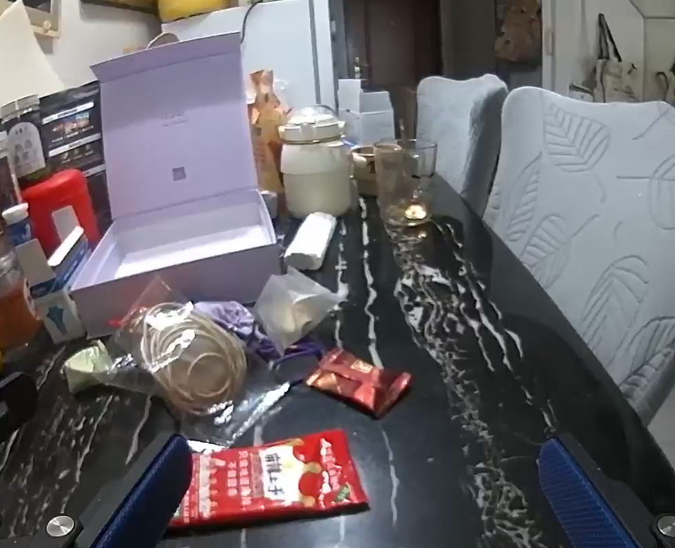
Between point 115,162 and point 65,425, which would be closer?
point 65,425

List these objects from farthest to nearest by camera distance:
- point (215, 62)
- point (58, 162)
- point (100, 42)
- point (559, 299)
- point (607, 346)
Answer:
point (100, 42) > point (215, 62) > point (58, 162) > point (559, 299) > point (607, 346)

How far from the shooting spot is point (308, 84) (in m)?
1.172

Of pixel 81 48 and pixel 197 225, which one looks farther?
pixel 81 48

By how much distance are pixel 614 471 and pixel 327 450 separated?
186 millimetres

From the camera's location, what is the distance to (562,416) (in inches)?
9.85

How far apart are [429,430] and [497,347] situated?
109 mm

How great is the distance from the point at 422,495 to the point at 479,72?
3617mm

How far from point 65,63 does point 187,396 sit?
884mm

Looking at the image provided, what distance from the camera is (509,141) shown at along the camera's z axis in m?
0.568

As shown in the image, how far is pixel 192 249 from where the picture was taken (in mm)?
559

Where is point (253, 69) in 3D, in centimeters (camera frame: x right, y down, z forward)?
(-25.6, -61.3, 113.6)

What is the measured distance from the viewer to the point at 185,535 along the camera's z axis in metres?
0.197

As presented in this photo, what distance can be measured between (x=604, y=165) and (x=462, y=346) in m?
0.299

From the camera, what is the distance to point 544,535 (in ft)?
0.574

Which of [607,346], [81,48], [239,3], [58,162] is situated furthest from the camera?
[239,3]

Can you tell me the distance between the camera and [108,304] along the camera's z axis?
0.382 m

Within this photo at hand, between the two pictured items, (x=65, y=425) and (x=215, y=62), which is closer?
(x=65, y=425)

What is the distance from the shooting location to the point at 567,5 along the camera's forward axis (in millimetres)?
1532

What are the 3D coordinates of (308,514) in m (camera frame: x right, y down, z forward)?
(-0.018, 0.134, 0.208)

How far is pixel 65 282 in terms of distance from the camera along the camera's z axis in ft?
1.239

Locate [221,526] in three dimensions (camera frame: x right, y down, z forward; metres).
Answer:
(-0.069, 0.142, 0.203)

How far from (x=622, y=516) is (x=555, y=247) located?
472 millimetres
